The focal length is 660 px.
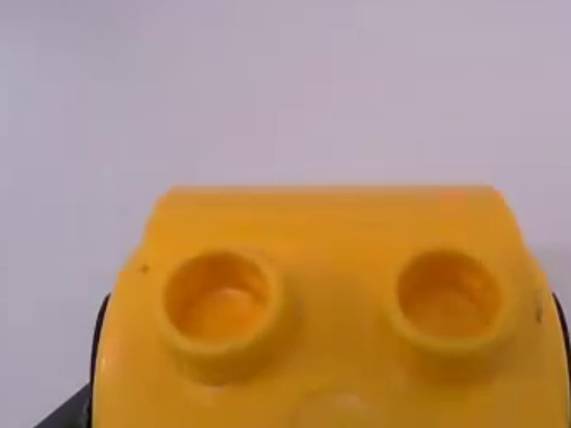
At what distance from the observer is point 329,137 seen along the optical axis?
0.138 meters

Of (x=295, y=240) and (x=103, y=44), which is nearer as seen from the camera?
(x=295, y=240)

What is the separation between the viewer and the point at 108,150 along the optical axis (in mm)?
146

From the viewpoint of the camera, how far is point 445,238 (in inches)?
3.00

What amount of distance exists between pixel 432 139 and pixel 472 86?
0.053 feet

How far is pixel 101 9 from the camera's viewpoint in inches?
6.65

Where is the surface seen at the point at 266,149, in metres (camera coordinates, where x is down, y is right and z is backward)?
(-0.014, -0.004, -0.139)

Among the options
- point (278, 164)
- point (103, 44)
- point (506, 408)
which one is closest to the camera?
point (506, 408)

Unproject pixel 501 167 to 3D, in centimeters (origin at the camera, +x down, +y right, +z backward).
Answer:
(-0.9, 4.2, -12.7)

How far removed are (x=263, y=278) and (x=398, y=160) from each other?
66 millimetres

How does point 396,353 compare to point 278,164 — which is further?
point 278,164

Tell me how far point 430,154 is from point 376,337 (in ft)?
0.222

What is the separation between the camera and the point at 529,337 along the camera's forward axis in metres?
0.074

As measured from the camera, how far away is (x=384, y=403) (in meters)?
0.069

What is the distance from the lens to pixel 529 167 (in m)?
0.126

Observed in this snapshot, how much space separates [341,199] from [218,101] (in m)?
0.071

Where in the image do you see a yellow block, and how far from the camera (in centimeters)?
(341, 349), 7.2 centimeters

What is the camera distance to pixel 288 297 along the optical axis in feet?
0.240
